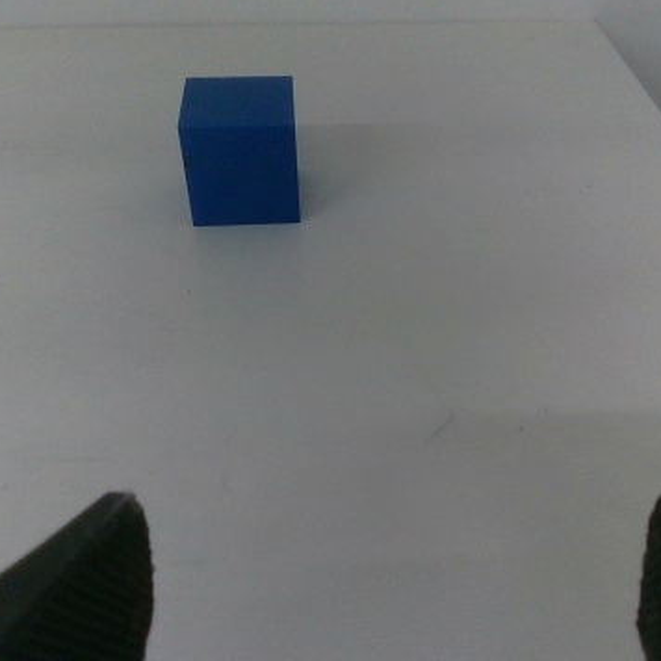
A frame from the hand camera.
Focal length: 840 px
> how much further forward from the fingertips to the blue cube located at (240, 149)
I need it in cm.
27 centimeters
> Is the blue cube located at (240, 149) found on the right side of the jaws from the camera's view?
No
